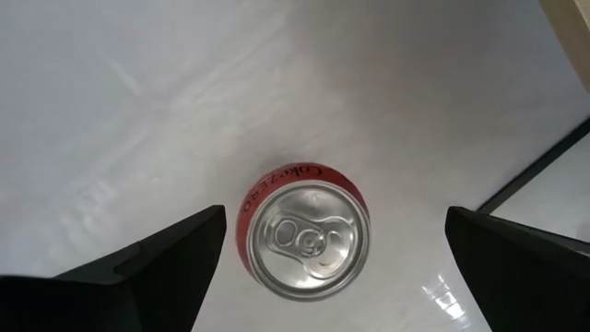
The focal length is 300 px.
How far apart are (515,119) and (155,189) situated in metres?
0.320

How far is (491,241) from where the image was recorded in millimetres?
78

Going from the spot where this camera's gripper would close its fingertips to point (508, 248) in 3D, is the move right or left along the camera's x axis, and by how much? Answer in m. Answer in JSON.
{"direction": "right", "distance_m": 0.041}

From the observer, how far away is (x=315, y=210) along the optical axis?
0.128m

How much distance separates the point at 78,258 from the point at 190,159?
0.115m

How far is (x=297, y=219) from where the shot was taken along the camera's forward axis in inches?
4.99

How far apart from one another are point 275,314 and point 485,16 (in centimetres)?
31.8

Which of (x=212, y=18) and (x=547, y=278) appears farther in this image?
(x=212, y=18)

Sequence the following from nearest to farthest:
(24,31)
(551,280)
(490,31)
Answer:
(551,280)
(24,31)
(490,31)

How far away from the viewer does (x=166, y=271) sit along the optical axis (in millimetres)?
76

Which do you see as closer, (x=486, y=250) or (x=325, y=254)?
(x=486, y=250)

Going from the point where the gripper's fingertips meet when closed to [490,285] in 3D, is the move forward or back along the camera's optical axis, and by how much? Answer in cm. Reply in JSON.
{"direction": "back", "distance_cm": 3.1}

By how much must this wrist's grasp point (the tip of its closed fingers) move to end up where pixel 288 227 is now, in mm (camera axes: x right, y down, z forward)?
(-14, 5, 17)

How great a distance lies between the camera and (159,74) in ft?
0.740

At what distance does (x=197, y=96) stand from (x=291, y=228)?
15.2cm

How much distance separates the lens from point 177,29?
225 mm

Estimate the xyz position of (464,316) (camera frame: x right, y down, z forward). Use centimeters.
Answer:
(15.9, 14.1, 28.3)

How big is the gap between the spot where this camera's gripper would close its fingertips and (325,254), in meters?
0.028

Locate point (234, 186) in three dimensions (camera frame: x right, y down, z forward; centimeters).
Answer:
(-5.1, 1.4, 24.2)

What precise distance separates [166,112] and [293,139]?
0.101m

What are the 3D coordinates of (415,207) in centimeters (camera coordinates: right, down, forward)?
(10.5, 3.4, 26.5)

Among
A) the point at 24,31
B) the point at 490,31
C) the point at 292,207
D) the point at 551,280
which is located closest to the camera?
the point at 551,280

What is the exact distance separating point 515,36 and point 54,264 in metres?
0.430

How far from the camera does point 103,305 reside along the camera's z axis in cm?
5.7

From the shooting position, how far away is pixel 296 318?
259 millimetres

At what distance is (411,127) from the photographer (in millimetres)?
257
